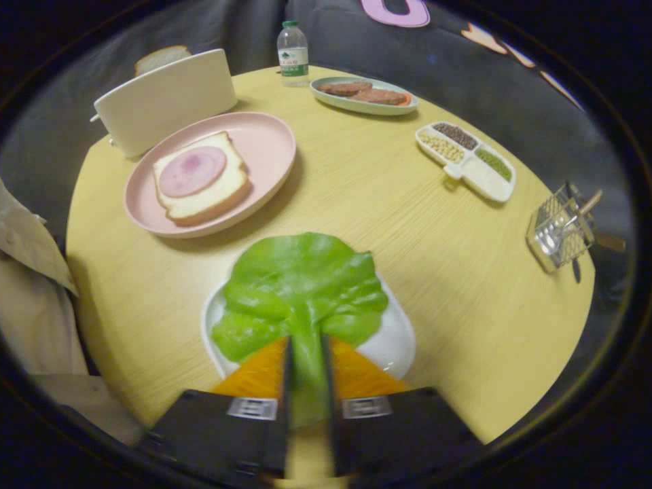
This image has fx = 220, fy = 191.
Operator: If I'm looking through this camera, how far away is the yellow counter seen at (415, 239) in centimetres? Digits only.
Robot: 20.4
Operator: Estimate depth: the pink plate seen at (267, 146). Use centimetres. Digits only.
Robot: 23.2
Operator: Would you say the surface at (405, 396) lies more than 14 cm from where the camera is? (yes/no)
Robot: No
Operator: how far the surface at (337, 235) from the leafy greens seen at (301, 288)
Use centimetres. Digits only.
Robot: 7.2
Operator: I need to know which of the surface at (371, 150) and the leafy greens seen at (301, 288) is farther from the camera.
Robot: surface at (371, 150)
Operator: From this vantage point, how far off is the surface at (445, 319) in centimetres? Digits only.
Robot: 16.9
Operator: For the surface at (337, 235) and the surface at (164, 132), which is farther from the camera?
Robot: surface at (164, 132)
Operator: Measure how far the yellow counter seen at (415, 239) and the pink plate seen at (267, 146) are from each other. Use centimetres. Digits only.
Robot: 20.2
